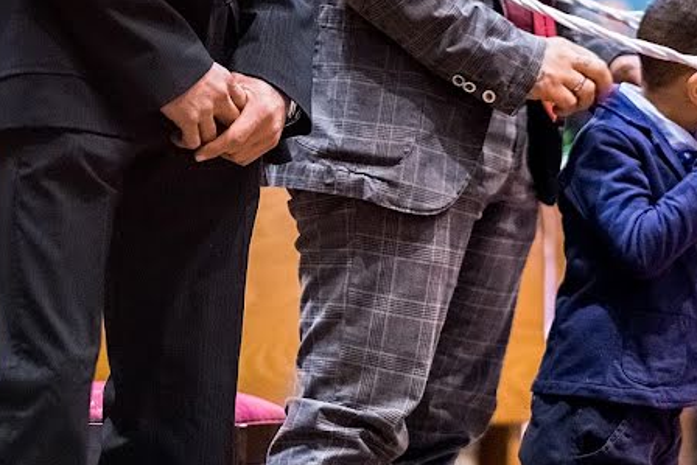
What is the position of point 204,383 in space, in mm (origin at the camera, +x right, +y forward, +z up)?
(-153, 4258, -161)

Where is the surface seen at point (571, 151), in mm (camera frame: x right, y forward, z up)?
(293, 5237, 106)

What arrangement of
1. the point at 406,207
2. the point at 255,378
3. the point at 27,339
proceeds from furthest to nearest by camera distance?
the point at 255,378, the point at 406,207, the point at 27,339

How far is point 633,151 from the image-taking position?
5.13 metres

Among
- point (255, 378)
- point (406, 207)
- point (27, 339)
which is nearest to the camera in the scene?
point (27, 339)

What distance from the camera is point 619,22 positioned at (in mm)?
6283

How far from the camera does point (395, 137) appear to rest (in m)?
5.03

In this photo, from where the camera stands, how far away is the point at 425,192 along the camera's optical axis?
5.01 metres

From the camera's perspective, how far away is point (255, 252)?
7.05 m

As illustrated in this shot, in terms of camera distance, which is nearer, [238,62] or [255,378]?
[238,62]

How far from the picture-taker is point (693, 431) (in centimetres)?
1547

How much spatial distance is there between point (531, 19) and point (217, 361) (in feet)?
4.26

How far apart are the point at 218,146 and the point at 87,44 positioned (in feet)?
0.64

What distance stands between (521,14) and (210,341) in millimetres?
1288

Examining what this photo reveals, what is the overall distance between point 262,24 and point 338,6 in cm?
82

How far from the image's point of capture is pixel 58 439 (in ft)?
12.8

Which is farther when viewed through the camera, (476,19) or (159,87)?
(476,19)

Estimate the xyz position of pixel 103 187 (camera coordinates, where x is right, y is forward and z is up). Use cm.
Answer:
(-25, 403, 5)

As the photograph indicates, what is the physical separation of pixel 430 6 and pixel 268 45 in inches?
25.4

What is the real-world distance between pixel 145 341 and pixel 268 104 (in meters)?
0.28

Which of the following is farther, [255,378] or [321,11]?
[255,378]

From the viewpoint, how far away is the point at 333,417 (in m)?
4.96

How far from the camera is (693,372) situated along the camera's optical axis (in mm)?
5097
